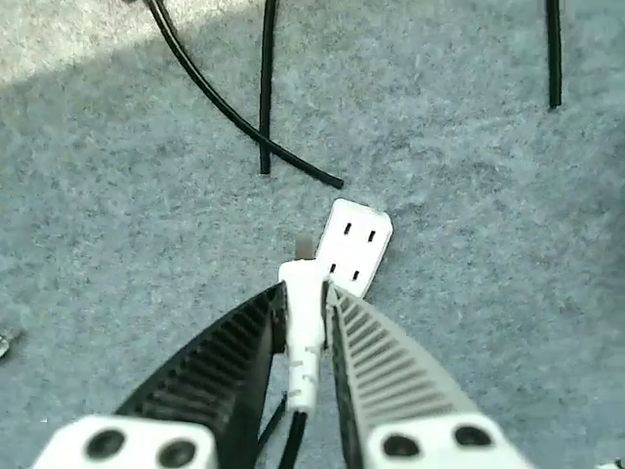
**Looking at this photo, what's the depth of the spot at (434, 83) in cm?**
Around 20.8 cm.

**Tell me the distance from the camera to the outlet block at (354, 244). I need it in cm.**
Around 21.0 cm.

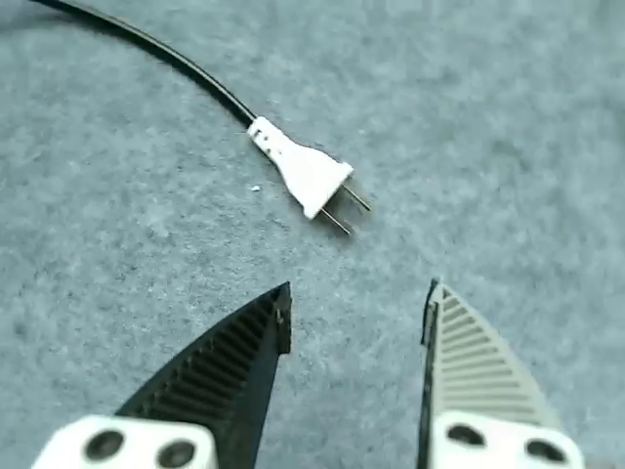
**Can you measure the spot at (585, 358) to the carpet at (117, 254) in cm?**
Around 19.8 cm.

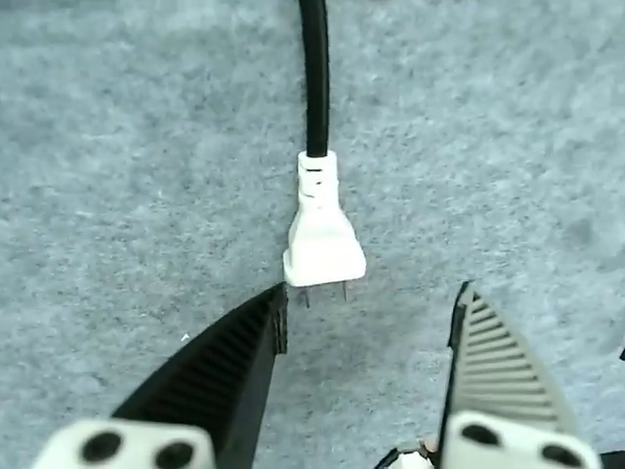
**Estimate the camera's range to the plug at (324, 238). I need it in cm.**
Around 12.8 cm.

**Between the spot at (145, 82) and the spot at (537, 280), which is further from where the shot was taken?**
The spot at (537, 280).

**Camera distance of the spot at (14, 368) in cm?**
Around 15.6 cm.

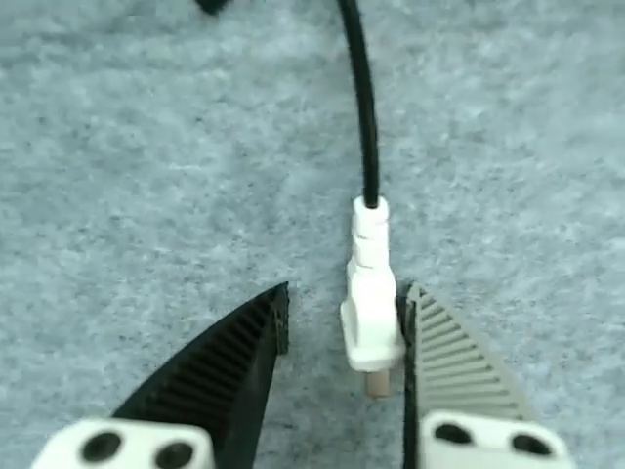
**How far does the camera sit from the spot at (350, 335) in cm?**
Around 11.8 cm.

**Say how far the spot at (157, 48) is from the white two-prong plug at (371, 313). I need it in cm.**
Around 7.7 cm.

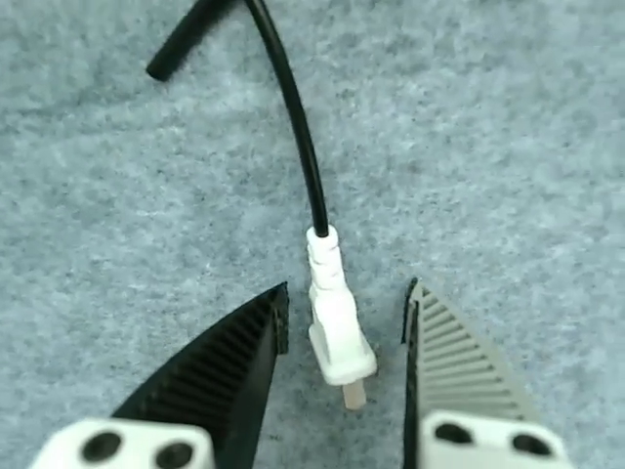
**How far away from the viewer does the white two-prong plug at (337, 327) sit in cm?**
Around 11.3 cm.

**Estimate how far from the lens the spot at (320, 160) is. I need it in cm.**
Around 10.8 cm.

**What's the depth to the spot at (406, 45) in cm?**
Around 9.6 cm.

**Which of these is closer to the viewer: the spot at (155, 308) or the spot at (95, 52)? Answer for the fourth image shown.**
The spot at (95, 52).

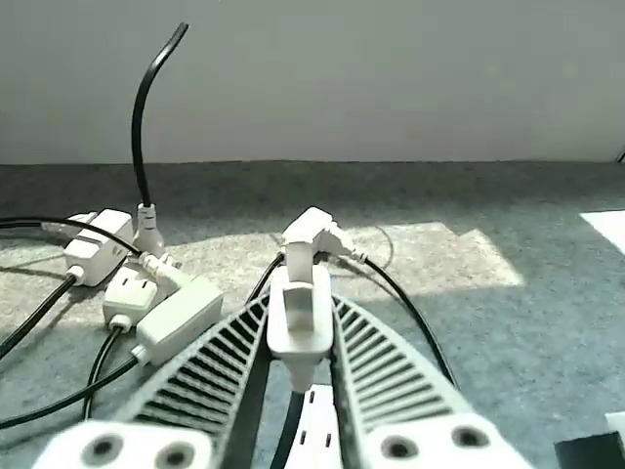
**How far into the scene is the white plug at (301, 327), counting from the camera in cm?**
Around 11.0 cm.

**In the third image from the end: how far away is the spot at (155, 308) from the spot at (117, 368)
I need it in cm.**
Around 2.7 cm.

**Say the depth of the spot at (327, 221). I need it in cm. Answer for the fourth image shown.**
Around 10.9 cm.

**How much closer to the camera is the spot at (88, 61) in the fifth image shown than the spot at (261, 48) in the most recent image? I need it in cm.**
28.8 cm.

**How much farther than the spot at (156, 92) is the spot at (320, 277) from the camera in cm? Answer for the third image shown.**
Around 3.4 cm.

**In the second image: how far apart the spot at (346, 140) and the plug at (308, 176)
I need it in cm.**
Around 2.0 cm.

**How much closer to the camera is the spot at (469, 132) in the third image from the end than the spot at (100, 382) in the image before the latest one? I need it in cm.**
4.2 cm.

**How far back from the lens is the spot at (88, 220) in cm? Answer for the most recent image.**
Around 30.0 cm.

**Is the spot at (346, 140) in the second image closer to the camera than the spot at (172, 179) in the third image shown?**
No.

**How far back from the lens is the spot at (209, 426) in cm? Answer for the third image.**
Around 8.0 cm.

